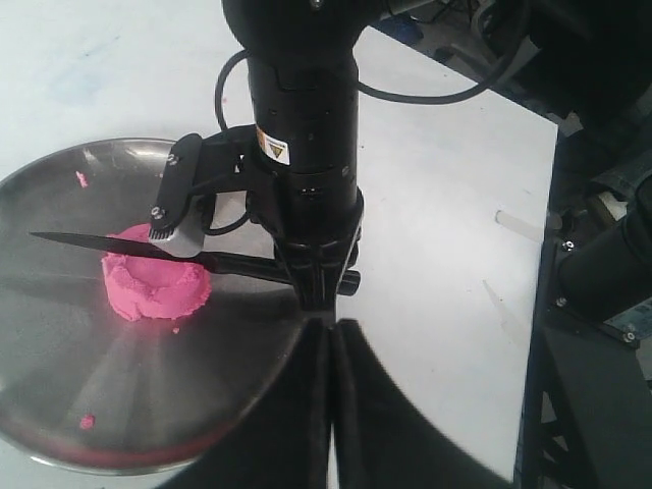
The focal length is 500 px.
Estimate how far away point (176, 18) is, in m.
0.568
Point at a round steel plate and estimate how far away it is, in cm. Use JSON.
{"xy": [61, 398], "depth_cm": 31.5}
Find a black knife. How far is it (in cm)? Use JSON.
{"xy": [93, 243], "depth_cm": 36.1}
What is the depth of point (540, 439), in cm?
40.3
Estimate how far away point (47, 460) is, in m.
0.286
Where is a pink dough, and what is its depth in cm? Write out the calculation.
Pixel: (154, 288)
Edge pixels: (105, 284), (207, 297)
Apparent size = √((207 - 105)² + (297 - 284)²) = 103 px
Actual size ≈ 7.0 cm
Depth = focal length × actual size / apparent size = 500 × 7.0 / 103 = 34.0 cm
